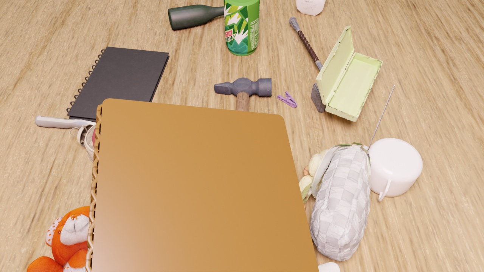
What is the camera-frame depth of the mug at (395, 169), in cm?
61.9
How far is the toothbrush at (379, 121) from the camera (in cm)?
61.2
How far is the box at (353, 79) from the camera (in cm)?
71.5
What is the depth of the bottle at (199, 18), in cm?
93.3
